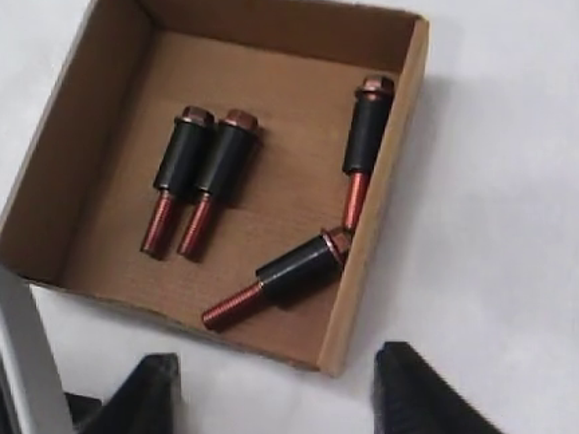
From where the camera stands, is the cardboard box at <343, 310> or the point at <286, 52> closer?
the cardboard box at <343, 310>

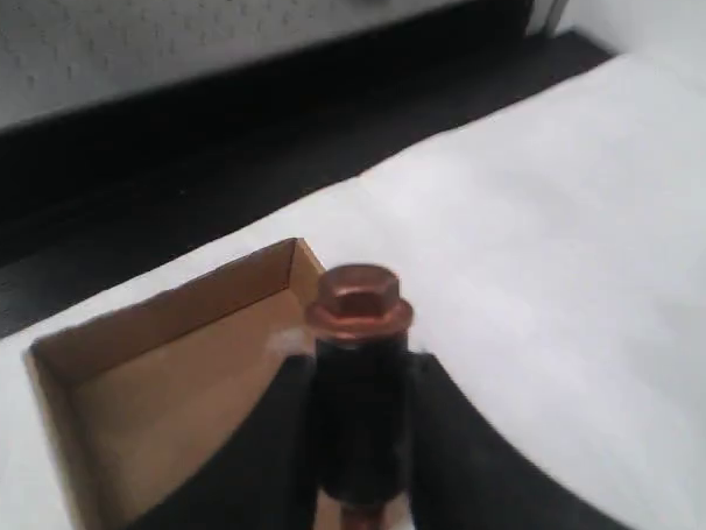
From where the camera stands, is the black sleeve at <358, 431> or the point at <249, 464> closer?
the point at <249, 464>

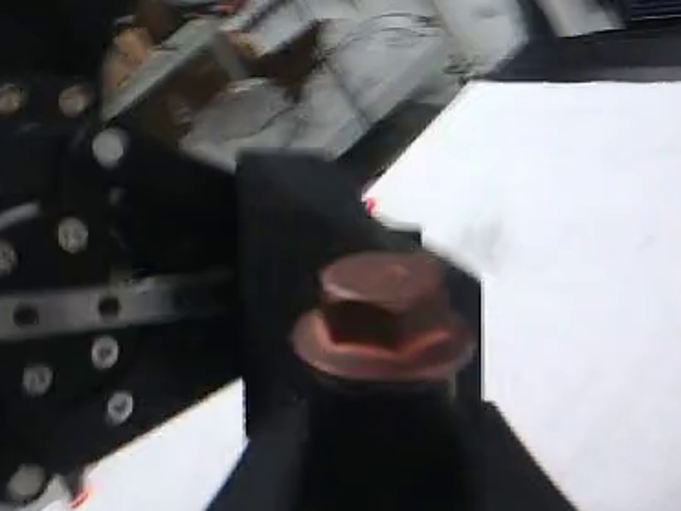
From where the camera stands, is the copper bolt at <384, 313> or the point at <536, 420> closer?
the copper bolt at <384, 313>

